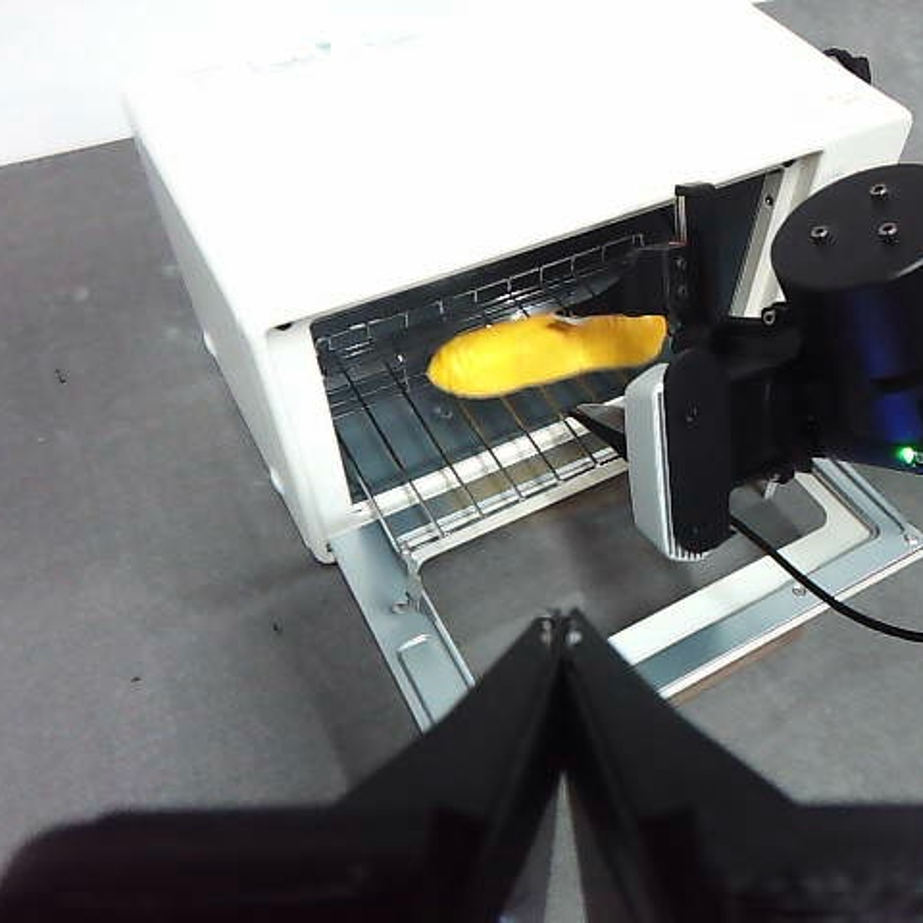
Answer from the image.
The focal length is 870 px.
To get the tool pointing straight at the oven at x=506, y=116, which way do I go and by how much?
Needs 27 mm to the left and 80 mm up to point at the oven at x=506, y=116.

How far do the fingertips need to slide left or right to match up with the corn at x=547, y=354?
It comes to 8 mm to the left.

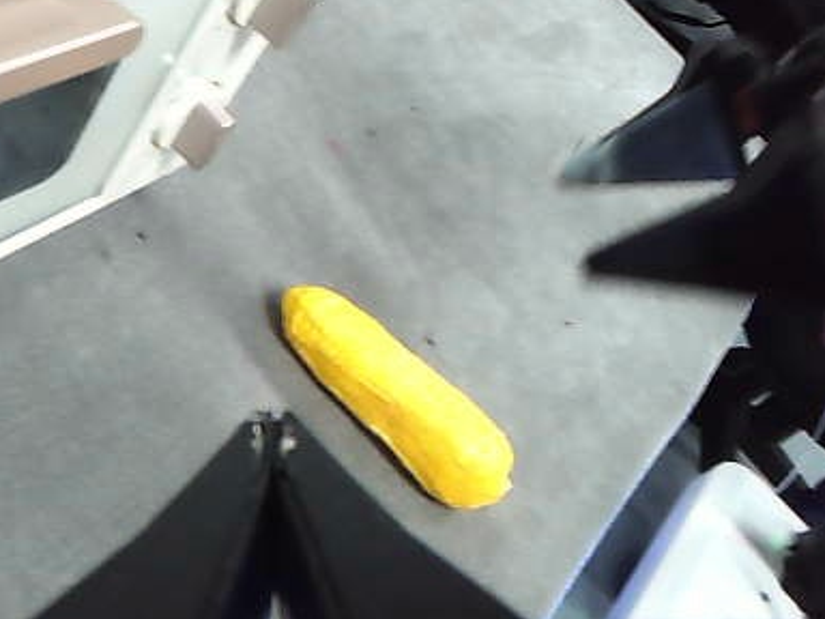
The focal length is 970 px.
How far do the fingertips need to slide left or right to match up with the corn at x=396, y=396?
It comes to 55 mm to the right.

